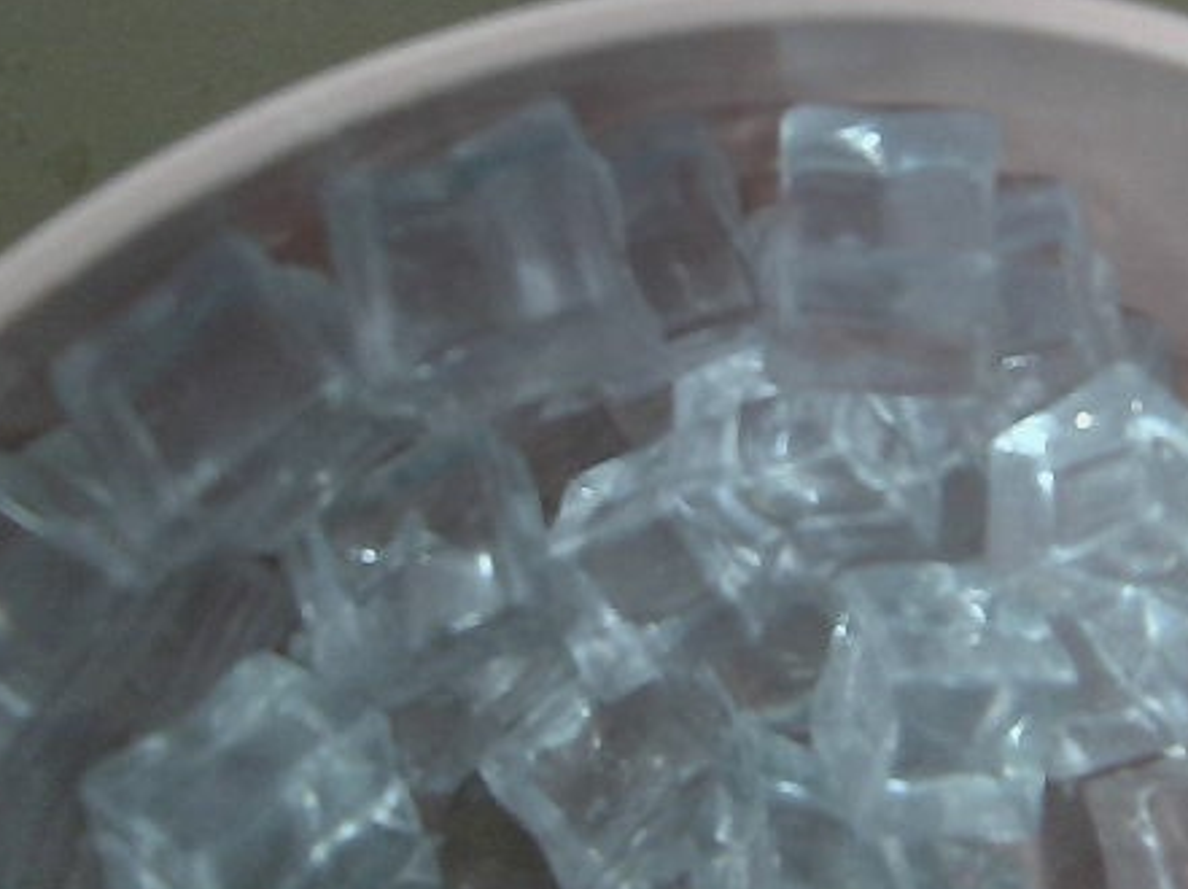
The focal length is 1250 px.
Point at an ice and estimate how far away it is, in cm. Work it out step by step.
Position in the image: (480, 259)
Edge pixels: (354, 322), (623, 233)
Span in the image = √((623 - 354)² + (322 - 233)²) = 283 px
True span ≈ 2.6 cm
Distance from the camera = focal length × true span / span in the image = 1250 × 2.6 / 283 = 11.5 cm
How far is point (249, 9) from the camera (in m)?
0.17
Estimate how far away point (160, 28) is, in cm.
17.2
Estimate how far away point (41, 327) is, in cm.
9.3
